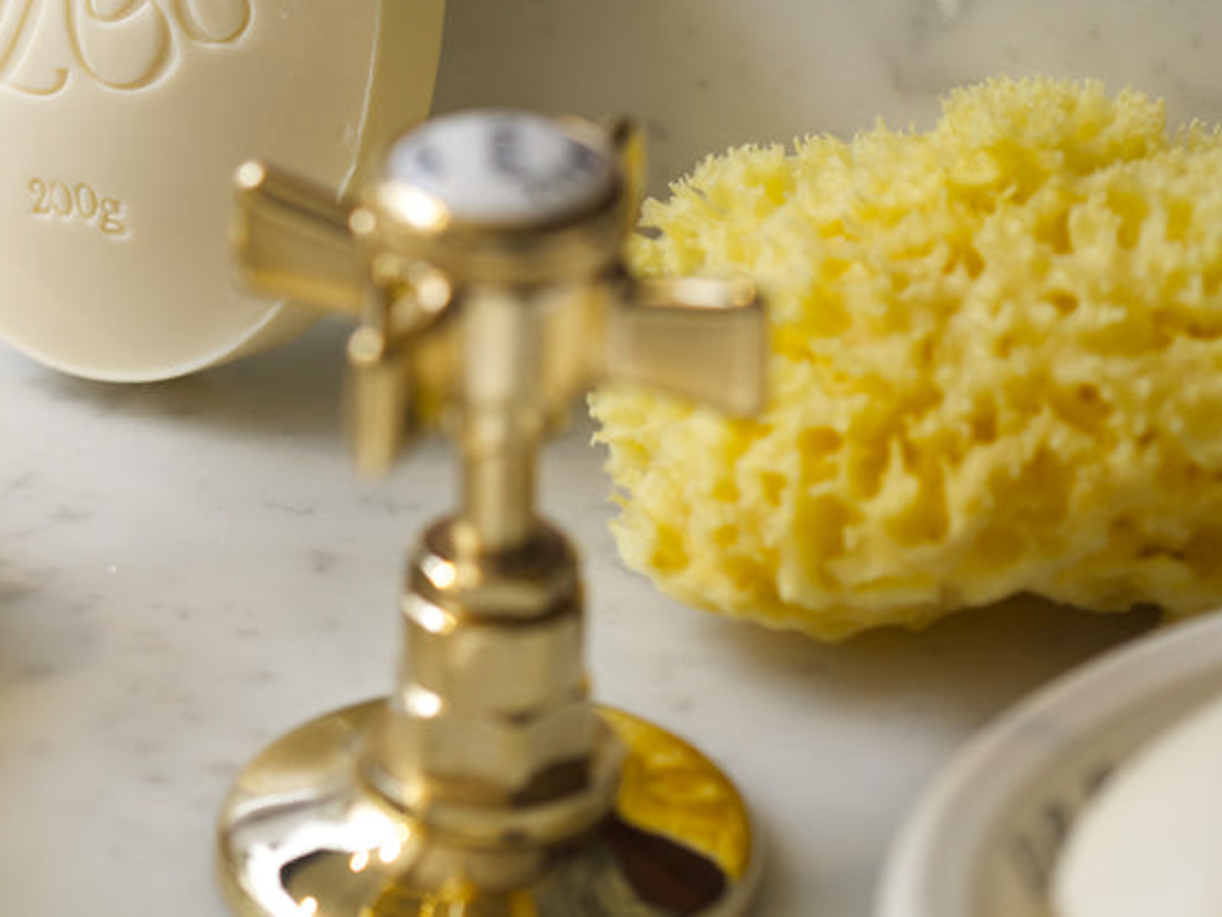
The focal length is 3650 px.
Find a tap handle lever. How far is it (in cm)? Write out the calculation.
Location: (495, 279)
Edges: (234, 232), (762, 330)
Apparent size = √((762 − 234)² + (330 − 232)²) = 537 px
Actual size ≈ 5.4 cm
Distance from the camera = focal length × actual size ÷ apparent size = 3650 × 5.4 ÷ 537 = 36.7 cm
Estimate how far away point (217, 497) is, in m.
0.49
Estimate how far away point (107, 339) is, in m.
0.50
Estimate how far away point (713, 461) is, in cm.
43.4
